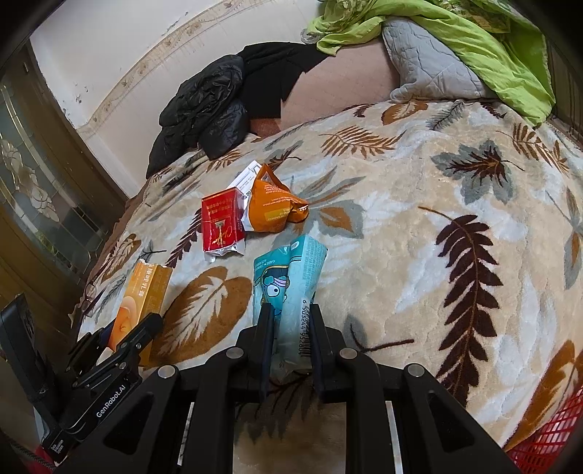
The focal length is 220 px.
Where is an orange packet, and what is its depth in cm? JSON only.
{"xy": [274, 206], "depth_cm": 24.1}
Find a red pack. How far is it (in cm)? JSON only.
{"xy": [223, 234], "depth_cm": 26.7}
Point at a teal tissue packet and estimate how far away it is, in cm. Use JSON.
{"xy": [286, 275], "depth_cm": 12.9}
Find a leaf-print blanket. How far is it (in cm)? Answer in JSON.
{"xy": [446, 211], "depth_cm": 17.9}
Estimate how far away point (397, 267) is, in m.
0.169
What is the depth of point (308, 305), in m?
0.117
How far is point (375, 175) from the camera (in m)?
0.262
